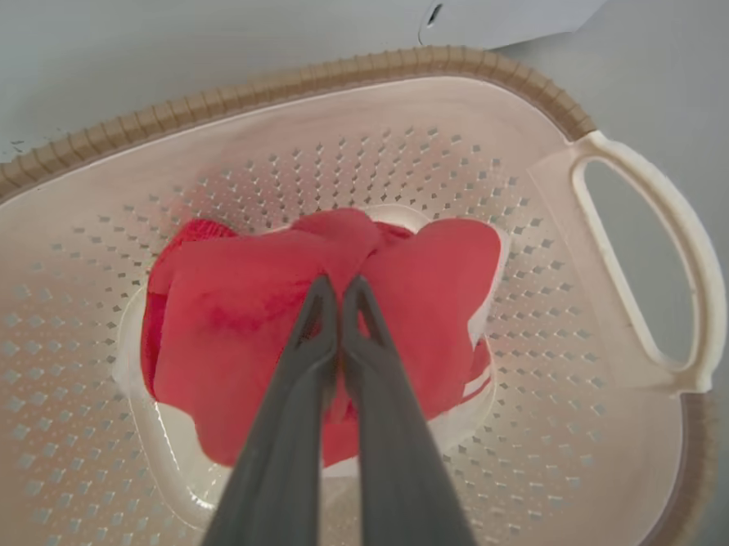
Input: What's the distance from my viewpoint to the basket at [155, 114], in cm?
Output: It's 15.8 cm away.
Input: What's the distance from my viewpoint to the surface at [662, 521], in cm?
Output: It's 16.8 cm away.
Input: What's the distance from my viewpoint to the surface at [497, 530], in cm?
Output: It's 20.8 cm away.
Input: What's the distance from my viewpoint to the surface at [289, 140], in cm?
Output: It's 19.9 cm away.
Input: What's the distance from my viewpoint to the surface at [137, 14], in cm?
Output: It's 17.6 cm away.
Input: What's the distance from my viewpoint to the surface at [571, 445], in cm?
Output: It's 23.1 cm away.
